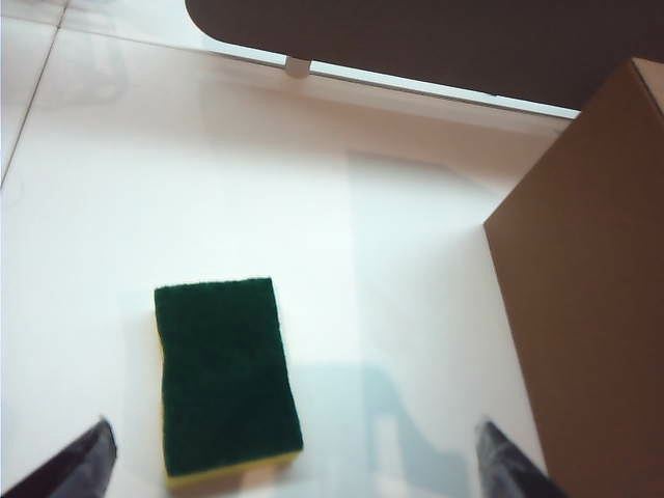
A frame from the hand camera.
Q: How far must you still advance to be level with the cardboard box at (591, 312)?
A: Around 6.4 in to go.
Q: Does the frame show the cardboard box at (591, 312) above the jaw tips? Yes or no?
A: Yes.
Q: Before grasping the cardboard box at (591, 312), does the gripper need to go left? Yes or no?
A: No
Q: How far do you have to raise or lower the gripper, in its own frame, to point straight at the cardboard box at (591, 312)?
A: Go 3.5 in down.
